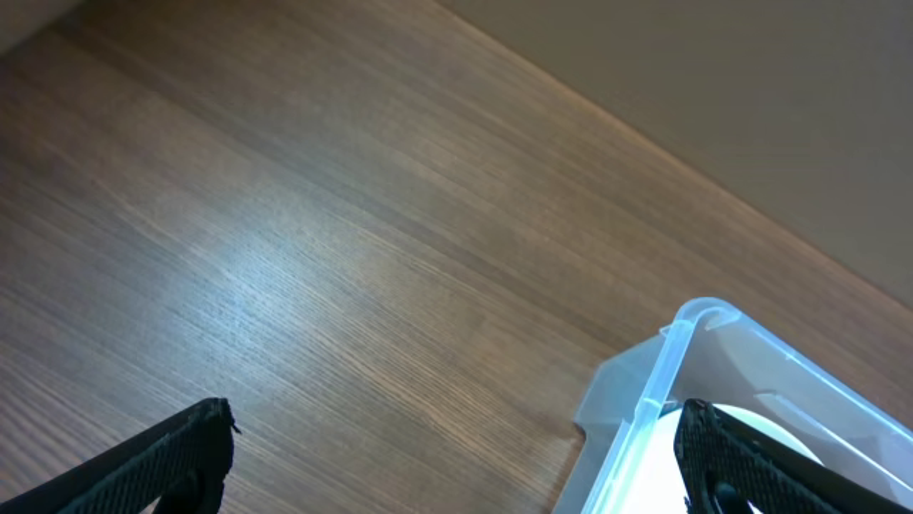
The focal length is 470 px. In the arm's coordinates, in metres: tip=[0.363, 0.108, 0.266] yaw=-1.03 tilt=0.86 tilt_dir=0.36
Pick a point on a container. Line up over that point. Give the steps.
Container: pixel (715, 359)
Where the gripper would land: (381, 437)
Gap right in the picture ≈ 0.229 m
Gap up in the picture ≈ 0.053 m
Picture right, in the arm's axes = (cos(yaw), sin(yaw)) = (cos(-1.03), sin(-1.03)) = (0.515, -0.857)
Picture up, in the arm's axes = (-sin(yaw), cos(yaw)) = (0.857, 0.515)
Move = gap right × picture right + gap up × picture up = 0.229 × (0.515, -0.857) + 0.053 × (0.857, 0.515) = (0.163, -0.169) m
Target = tip + move = (0.363, 0.108) + (0.163, -0.169) = (0.526, -0.061) m
Length of the move = √(0.163² + (-0.169)²) = 0.235 m
Already lined up (within 0.02 m)? 0.235 ≥ 0.02, so no
